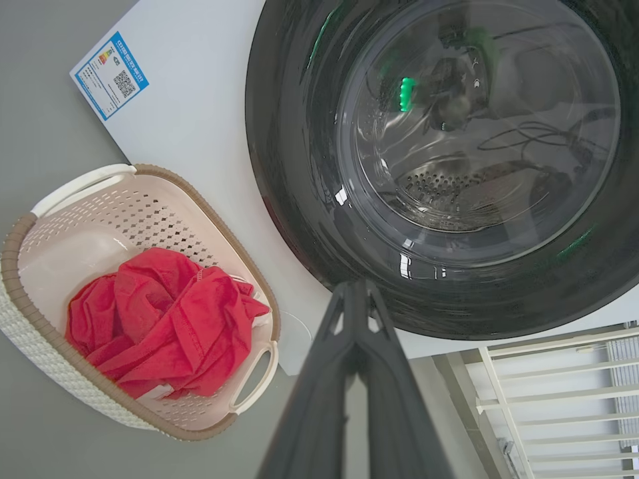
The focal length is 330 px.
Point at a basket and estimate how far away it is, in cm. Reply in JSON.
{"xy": [127, 210], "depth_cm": 39.5}
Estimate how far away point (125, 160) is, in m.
0.459
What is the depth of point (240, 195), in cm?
42.8
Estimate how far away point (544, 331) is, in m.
0.406
